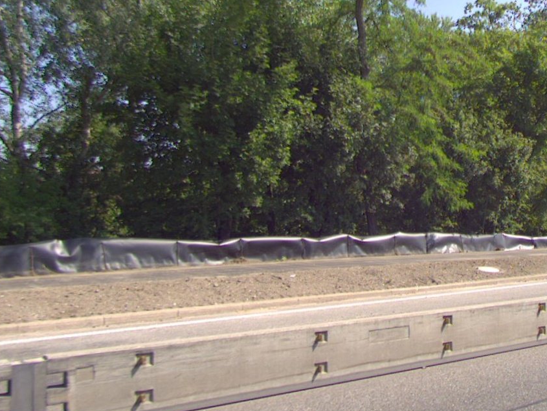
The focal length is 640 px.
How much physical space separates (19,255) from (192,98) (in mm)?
5105

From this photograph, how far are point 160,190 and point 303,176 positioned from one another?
4.61 metres

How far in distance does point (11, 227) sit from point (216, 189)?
4399 mm

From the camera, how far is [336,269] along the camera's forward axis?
12.8 meters

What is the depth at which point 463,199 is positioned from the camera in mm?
19241

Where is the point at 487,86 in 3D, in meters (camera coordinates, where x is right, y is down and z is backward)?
(7.69, -4.15, -22.30)

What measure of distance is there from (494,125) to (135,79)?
13.6 meters

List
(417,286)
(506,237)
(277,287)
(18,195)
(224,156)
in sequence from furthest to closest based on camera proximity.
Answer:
(506,237) → (18,195) → (224,156) → (417,286) → (277,287)

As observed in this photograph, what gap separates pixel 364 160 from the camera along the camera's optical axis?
65.3ft

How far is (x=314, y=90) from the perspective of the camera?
18.4 metres

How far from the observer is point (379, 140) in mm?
17942

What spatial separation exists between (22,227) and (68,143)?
17.9 ft

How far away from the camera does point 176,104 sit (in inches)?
623

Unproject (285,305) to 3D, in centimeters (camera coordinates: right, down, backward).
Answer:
(21, 153, -1035)

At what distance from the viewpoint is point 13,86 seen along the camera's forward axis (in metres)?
20.9

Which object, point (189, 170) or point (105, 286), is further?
point (189, 170)

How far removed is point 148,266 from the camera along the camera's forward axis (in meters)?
14.6

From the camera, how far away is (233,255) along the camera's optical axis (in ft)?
51.9

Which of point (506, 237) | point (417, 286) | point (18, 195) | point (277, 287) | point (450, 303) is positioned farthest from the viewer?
point (506, 237)

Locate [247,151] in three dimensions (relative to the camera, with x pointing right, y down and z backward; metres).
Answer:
(-0.60, -1.31, -16.67)

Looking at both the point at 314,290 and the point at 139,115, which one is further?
the point at 139,115

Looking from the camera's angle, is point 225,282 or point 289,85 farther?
point 289,85

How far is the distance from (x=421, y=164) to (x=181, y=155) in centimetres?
769
